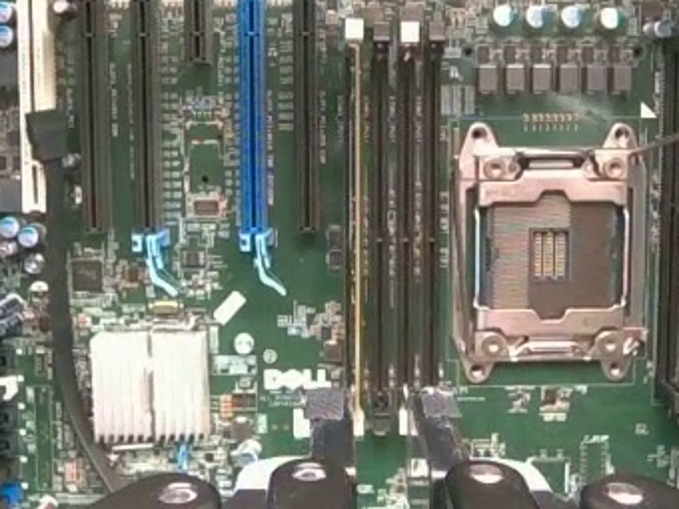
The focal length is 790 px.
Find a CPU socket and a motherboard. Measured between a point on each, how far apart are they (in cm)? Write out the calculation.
CPU socket: at (548, 218), depth ≈ 31.0 cm
Motherboard: at (384, 124), depth ≈ 30.7 cm
Gap in the image plane ≈ 7.4 cm
Depth gap = 31.0 - 30.7 = 0.3 cm
Distance = √(gap in the image plane² + depth gap²) = √(7.4² + 0.3²) = 7.4 cm
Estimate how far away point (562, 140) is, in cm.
31.1
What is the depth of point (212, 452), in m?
0.318
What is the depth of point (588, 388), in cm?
31.8
